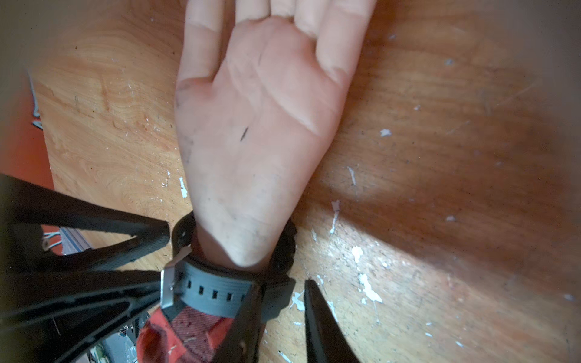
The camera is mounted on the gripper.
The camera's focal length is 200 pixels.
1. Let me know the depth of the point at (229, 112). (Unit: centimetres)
9.4 cm from the camera.
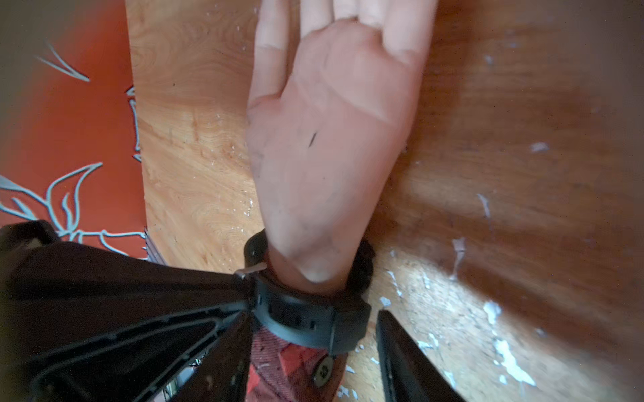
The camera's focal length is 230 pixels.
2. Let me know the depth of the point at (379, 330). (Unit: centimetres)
9.7 cm from the camera.
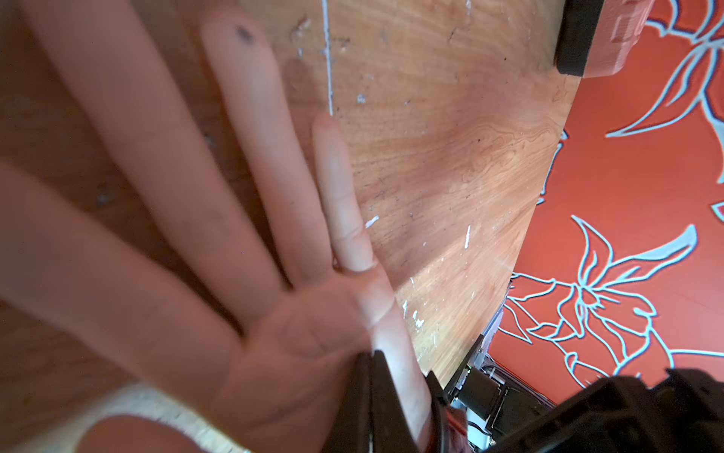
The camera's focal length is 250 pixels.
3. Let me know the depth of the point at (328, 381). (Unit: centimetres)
8.5 cm from the camera.
